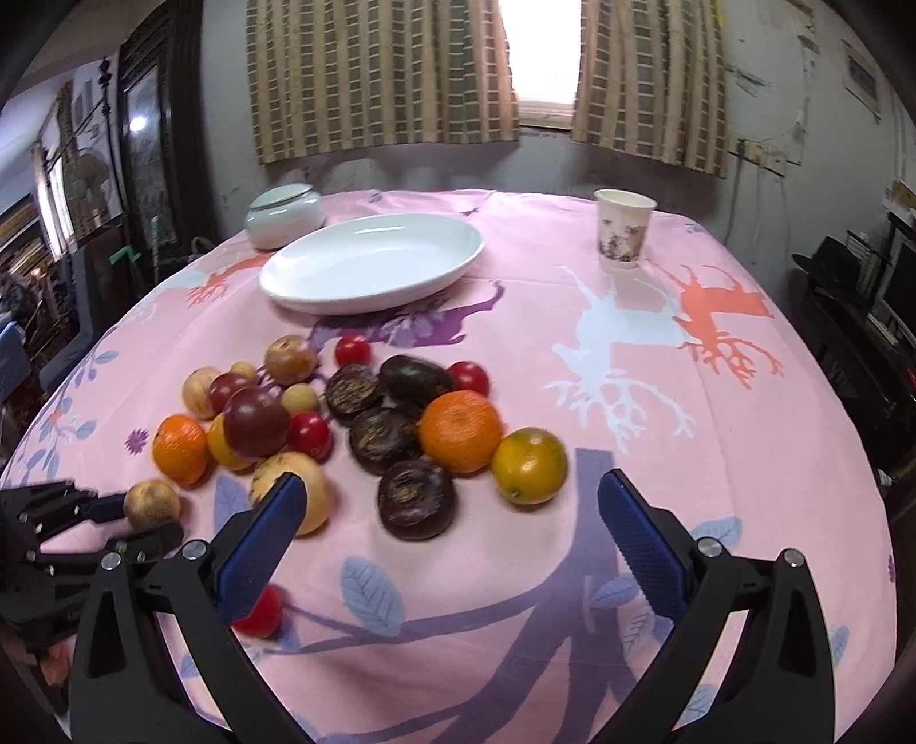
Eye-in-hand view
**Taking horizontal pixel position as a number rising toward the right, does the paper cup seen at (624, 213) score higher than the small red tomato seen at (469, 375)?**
yes

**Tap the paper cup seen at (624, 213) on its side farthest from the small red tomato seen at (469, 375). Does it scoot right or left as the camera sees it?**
left

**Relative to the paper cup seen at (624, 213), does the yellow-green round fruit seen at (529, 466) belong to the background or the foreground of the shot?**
the foreground

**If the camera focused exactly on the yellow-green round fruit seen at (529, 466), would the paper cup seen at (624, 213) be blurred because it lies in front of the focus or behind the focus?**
behind the focus

